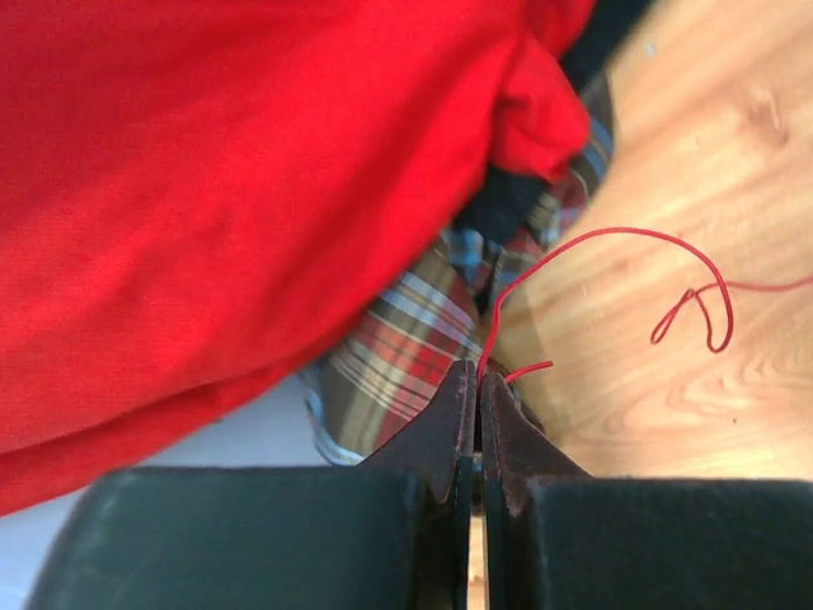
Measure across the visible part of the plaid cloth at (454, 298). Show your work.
Physical size ≈ 25.2 cm
Endpoints: (317, 436), (611, 142)
Apparent size = √((611 - 317)² + (436 - 142)²) = 416 px
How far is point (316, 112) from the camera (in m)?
0.274
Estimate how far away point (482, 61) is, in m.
0.288
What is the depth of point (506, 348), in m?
0.374
